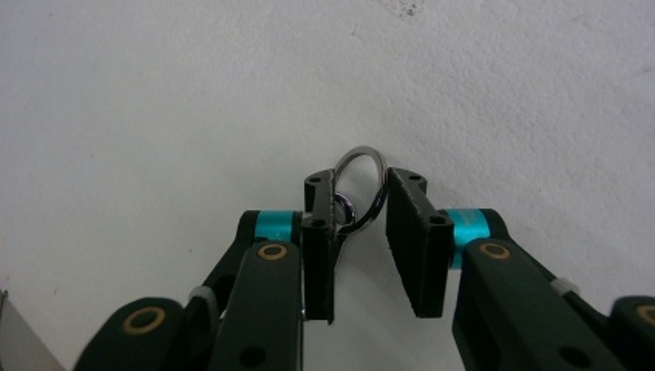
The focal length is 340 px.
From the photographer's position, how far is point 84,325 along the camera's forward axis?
139 millimetres

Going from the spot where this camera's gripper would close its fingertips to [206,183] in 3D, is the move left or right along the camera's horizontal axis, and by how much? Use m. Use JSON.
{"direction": "left", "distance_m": 0.058}

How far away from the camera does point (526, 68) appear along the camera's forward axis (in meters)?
0.12

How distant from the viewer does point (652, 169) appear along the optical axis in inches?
4.14

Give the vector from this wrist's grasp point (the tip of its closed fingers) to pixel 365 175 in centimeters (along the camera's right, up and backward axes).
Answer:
(0.5, 1.0, -1.1)

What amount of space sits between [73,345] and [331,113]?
0.14 metres

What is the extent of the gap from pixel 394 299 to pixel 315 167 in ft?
0.18

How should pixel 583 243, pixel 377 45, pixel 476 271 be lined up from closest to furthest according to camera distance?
pixel 476 271 < pixel 583 243 < pixel 377 45

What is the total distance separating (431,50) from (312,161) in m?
0.06

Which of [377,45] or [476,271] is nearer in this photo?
[476,271]

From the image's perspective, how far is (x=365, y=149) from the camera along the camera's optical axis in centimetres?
12.5

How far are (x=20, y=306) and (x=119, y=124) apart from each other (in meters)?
0.09

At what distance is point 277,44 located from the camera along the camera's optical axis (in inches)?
5.48

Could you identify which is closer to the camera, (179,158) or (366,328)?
(366,328)

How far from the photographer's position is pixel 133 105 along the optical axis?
15.0 cm

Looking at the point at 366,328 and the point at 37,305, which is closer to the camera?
the point at 366,328

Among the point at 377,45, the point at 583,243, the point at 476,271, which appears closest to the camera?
the point at 476,271

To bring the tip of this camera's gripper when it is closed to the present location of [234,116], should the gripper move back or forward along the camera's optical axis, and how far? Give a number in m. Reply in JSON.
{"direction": "forward", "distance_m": 0.026}

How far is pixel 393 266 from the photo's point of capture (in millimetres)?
118

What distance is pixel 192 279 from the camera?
132 millimetres

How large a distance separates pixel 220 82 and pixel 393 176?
0.09 m

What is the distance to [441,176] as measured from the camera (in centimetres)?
11.8

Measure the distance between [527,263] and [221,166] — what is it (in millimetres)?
111

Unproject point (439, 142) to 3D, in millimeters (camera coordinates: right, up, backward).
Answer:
(40, 15, -120)

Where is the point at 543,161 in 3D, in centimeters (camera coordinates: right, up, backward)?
(7.2, 0.8, -11.2)

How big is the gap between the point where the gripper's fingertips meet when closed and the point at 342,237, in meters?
0.02

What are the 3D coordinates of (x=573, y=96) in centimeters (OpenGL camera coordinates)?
(8.3, 3.0, -11.3)
